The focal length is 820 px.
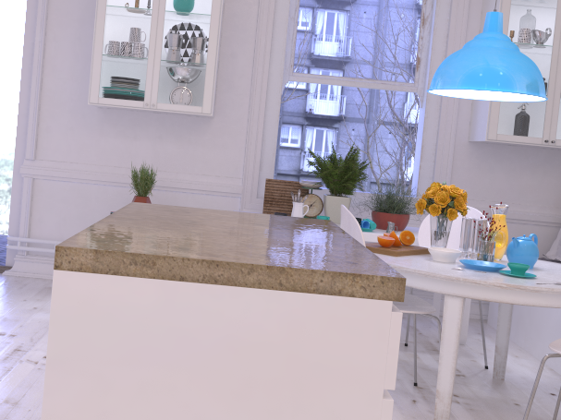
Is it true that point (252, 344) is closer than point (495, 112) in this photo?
Yes

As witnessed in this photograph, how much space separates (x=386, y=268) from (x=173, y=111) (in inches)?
152

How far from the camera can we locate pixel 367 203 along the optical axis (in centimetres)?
531

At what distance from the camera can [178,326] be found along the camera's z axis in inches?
60.0

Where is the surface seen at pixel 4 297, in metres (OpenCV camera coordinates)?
(-1.69, 0.54, 4.93)

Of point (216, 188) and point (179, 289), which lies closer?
point (179, 289)

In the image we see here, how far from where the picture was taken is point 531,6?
540cm

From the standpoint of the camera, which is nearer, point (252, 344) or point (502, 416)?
point (252, 344)

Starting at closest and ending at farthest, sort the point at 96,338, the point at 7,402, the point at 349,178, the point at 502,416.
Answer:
the point at 96,338
the point at 7,402
the point at 502,416
the point at 349,178

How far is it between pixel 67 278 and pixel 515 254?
2.65 m

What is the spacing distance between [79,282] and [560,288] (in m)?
2.23

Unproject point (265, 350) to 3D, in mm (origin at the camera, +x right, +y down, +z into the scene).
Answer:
(-28, 261, 1539)

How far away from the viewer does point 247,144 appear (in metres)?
5.74

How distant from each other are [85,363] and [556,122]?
4.59 metres

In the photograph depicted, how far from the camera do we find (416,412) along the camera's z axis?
140 inches

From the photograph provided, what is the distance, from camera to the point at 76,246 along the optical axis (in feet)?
4.96

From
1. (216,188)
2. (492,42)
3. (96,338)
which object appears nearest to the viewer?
(96,338)

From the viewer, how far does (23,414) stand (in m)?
2.99

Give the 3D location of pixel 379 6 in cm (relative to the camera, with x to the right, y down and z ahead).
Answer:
(71, -146, 588)

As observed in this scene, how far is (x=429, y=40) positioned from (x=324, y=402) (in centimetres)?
473

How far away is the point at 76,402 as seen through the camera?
60.0 inches

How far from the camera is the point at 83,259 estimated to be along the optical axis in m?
1.51

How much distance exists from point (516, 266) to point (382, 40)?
9.46 feet
